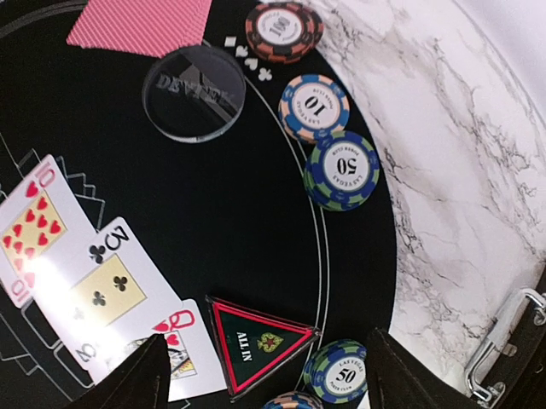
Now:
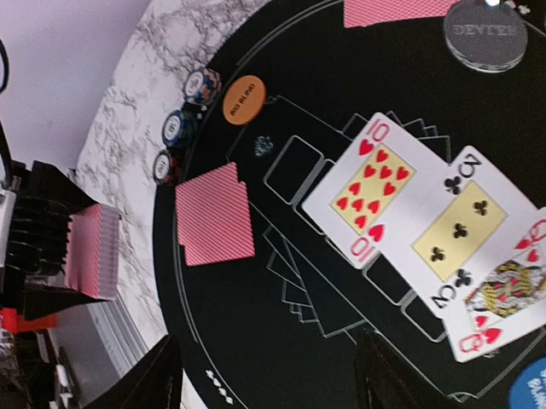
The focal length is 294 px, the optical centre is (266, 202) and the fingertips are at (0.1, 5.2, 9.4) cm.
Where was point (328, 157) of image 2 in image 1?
[3, 189]
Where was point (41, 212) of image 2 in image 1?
out of view
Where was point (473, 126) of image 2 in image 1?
[131, 197]
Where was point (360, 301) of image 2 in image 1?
[22, 336]
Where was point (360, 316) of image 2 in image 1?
[24, 350]
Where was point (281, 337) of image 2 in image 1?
out of view
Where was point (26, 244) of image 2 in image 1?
out of view
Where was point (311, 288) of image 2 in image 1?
out of view
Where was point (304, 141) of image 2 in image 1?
out of view
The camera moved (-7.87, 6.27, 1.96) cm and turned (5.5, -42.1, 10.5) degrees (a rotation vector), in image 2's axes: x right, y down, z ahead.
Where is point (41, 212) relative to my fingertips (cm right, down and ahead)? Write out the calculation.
Match in image 1: out of view, so can't triangulate
Estimated depth ≈ 10.7 cm
Right of the camera ≈ -10.2 cm
Down from the camera ≈ 0.5 cm
Offset = (right, down, depth) − fingertips = (-10.2, 0.5, 10.7) − (0.1, 5.2, 9.4) = (-10.3, -4.7, 1.3) cm
Between the fingers? no
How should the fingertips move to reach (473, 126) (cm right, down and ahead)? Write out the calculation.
Match in image 1: (131, 197)
Lens distortion: too large to triangulate
Estimated depth ≈ 14.6 cm
Right of the camera ≈ 12.8 cm
Down from the camera ≈ -4.7 cm
Offset = (right, down, depth) − fingertips = (12.8, -4.7, 14.6) − (0.1, 5.2, 9.4) = (12.7, -9.9, 5.2) cm
Between the fingers? no
